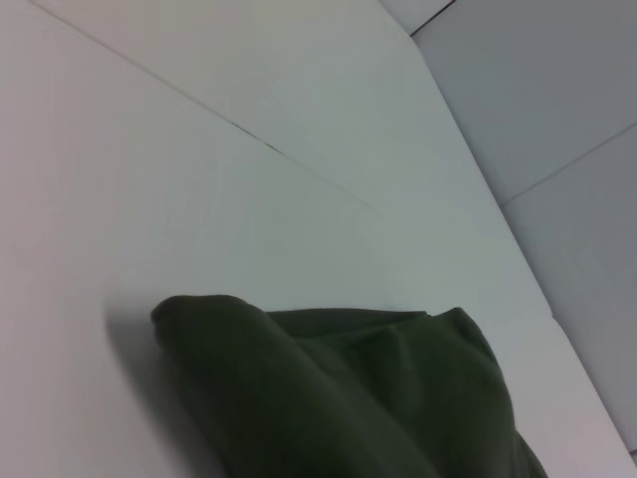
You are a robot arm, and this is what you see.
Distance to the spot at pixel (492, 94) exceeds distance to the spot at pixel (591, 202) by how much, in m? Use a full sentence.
The depth of the spot at pixel (492, 94) exceeds that of the spot at pixel (591, 202) by 0.142 m.
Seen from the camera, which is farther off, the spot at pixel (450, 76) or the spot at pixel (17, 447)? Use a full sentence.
Between the spot at pixel (17, 447) and the spot at pixel (450, 76), the one that lies farther from the camera is the spot at pixel (450, 76).
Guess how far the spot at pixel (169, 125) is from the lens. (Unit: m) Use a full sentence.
Measured from the camera, the spot at pixel (169, 125) is 0.321 m away.
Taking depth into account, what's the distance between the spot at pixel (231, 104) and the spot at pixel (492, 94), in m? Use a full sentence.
The actual distance between the spot at pixel (231, 104) and the spot at pixel (492, 94) is close to 0.722 m.
